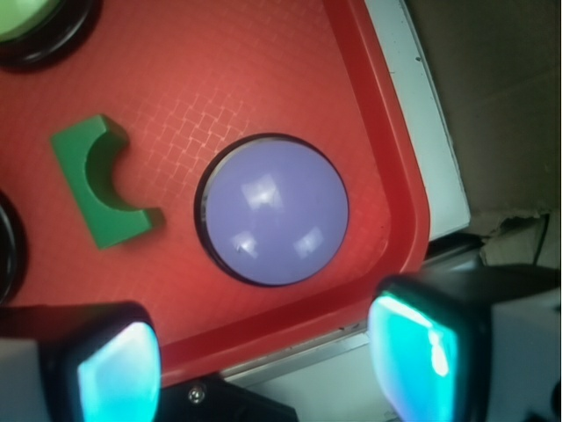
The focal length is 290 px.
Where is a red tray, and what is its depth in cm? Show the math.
Pixel: (196, 75)
Edges: (16, 206), (414, 161)
Apparent span = sqrt((414 - 16)^2 + (206 - 161)^2) = 401 px
Actual span ≈ 23.2 cm
Depth = focal length * actual span / apparent span = 290 * 23.2 / 401 = 16.8 cm
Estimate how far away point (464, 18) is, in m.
0.14
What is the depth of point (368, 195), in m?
0.18
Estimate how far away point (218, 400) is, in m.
0.16
